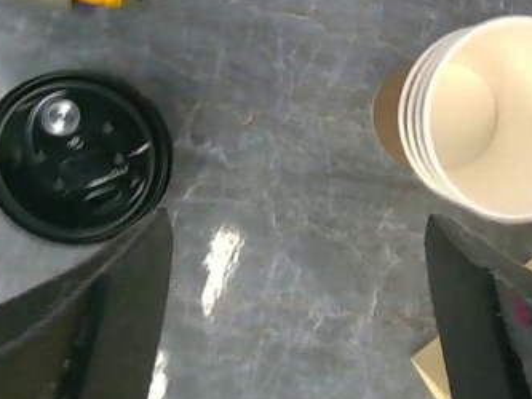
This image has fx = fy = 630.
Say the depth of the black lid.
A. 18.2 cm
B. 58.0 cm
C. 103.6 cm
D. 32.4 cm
D
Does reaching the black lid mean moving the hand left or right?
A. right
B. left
B
